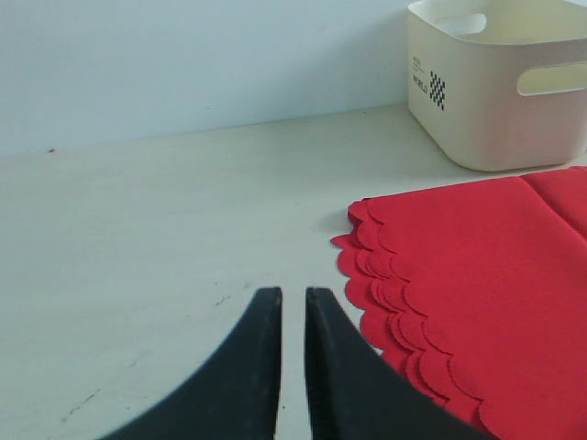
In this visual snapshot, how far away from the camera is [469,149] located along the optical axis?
0.518 m

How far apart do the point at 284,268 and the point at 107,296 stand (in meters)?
0.157

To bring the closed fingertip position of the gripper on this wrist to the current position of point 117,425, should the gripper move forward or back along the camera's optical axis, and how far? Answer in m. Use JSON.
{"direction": "forward", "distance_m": 0.176}

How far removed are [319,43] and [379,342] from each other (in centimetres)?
45.7

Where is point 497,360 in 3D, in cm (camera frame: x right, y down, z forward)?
(13.5, 10.6, 30.0)

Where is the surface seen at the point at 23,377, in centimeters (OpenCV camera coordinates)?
(-19.8, 13.1, 33.7)

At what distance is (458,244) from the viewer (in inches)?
15.67

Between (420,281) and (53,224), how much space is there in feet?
1.308

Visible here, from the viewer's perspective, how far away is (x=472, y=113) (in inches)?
19.40

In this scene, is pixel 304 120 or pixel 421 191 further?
pixel 304 120

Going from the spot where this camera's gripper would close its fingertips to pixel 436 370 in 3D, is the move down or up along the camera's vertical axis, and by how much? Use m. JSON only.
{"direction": "down", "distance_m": 0.080}

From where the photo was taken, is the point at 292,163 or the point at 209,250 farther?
the point at 292,163

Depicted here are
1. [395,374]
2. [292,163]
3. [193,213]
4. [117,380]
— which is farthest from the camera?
[292,163]

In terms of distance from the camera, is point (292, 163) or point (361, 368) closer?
point (361, 368)

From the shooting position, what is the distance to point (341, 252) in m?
0.412

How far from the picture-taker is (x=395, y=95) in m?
0.704

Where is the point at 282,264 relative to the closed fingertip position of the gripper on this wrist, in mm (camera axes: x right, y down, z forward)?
(-11, 27, 291)

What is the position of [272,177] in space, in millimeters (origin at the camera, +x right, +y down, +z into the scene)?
(-23, -27, 551)

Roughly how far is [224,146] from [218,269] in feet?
0.879

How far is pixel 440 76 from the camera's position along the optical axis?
539mm

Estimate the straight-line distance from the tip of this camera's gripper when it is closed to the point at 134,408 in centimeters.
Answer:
24.0

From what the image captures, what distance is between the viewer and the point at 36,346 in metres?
0.359

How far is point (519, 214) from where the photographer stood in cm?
42.3

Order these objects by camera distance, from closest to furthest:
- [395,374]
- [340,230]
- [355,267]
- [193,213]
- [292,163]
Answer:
1. [395,374]
2. [355,267]
3. [340,230]
4. [193,213]
5. [292,163]

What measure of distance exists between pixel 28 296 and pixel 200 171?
0.792ft

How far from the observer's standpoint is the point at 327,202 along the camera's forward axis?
492 millimetres

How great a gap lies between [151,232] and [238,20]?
316 mm
